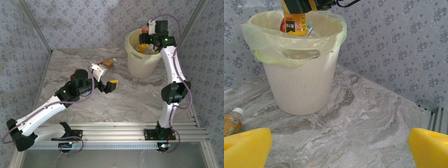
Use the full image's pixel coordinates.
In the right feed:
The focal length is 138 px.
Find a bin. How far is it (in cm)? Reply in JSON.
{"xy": [301, 80], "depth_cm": 38.8}
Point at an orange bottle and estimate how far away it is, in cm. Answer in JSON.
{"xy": [294, 21], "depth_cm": 35.0}
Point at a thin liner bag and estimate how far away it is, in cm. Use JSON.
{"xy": [259, 52], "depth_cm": 32.6}
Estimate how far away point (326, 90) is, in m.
0.49
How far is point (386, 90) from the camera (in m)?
0.68
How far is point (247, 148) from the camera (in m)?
0.07
